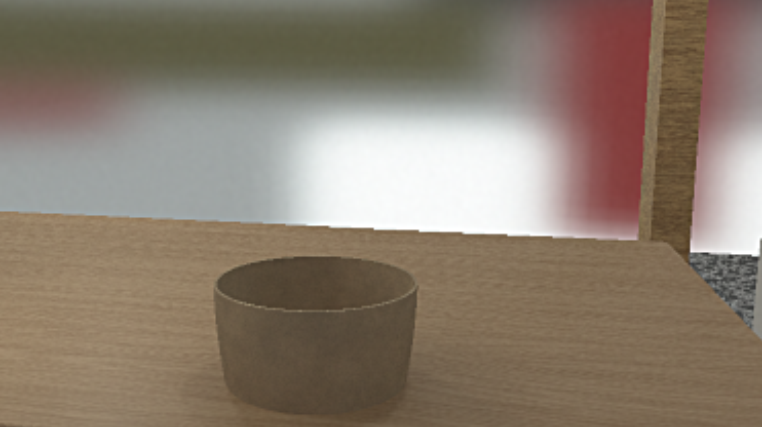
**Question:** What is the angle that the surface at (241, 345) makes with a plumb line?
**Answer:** 5 deg

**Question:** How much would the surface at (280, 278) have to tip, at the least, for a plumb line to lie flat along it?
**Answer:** 3 deg

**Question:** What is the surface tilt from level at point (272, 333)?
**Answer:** 87 deg

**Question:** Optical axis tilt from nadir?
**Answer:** 79 deg

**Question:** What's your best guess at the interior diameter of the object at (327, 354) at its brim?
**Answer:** 22.6cm

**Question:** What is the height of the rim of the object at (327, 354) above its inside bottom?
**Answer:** 11.2cm

